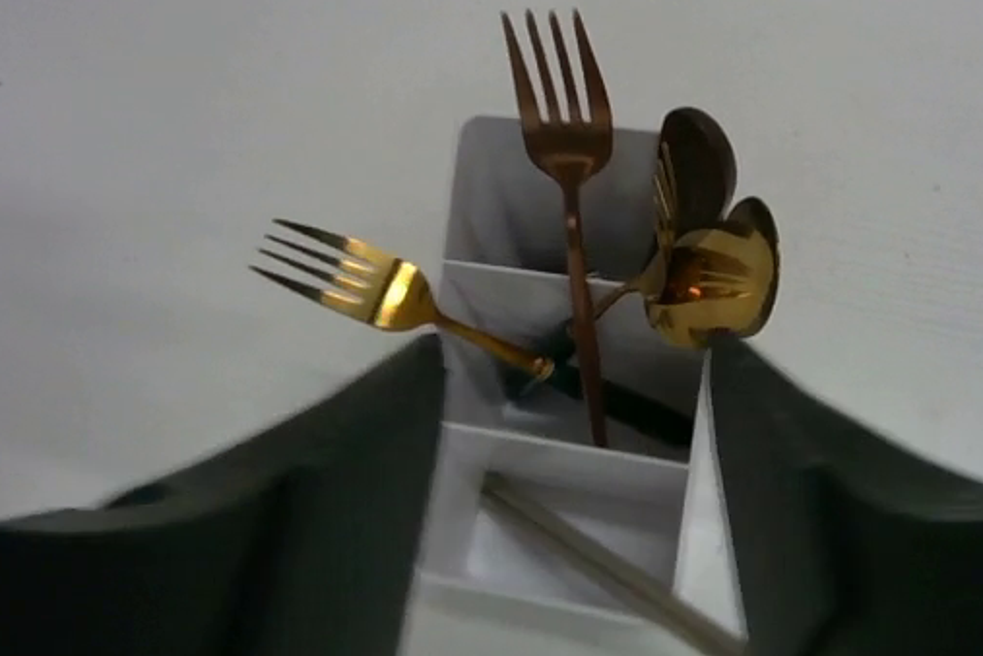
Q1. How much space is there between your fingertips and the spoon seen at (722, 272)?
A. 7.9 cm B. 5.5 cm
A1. A

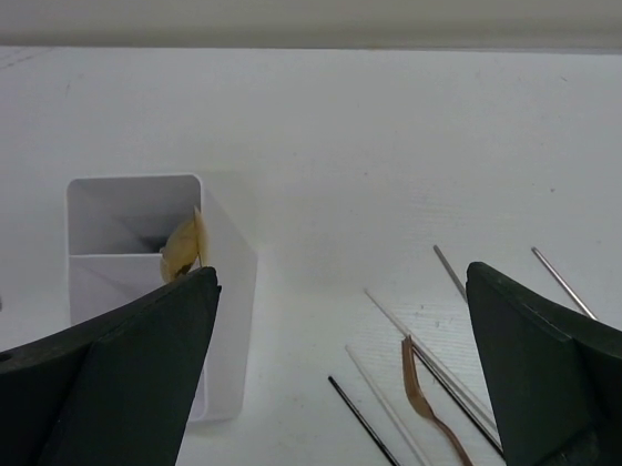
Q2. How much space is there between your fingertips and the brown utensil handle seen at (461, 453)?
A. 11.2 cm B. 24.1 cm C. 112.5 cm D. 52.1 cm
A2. B

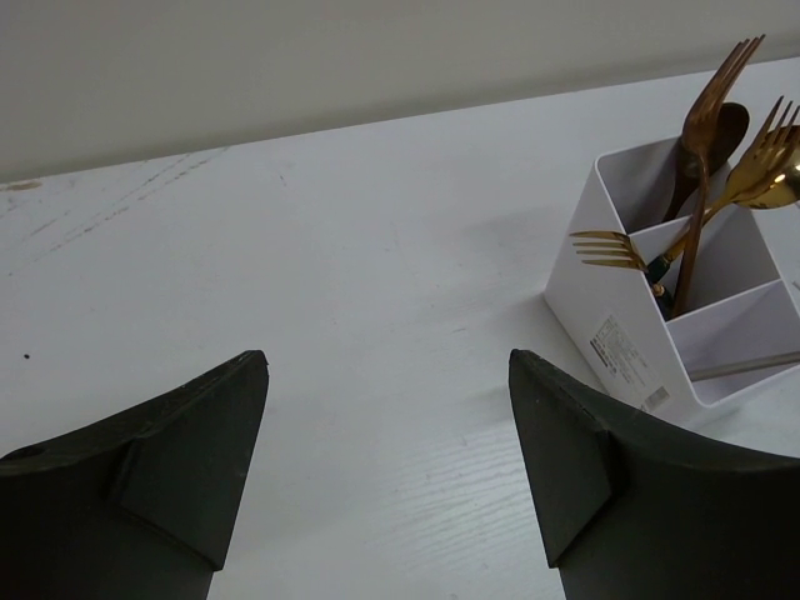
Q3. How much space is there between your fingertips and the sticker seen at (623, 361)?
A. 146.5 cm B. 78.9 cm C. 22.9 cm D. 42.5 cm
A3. C

